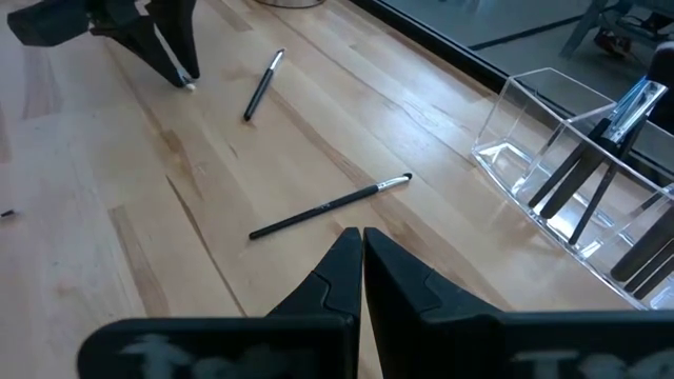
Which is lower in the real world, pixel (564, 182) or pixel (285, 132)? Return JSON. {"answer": "pixel (285, 132)"}
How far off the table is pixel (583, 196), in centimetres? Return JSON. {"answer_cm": 2.2}
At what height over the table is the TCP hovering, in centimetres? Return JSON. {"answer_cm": 10.9}
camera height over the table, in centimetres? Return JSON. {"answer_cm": 20.1}
